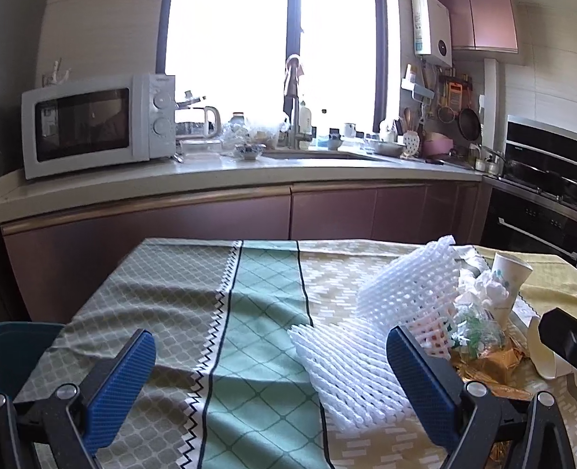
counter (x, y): (220, 171)
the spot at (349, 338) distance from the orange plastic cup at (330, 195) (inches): not in view
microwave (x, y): (93, 125)
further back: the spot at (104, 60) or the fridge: can't see any fridge
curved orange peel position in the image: not in this picture
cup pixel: (508, 280)
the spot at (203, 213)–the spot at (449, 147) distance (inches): 71.1
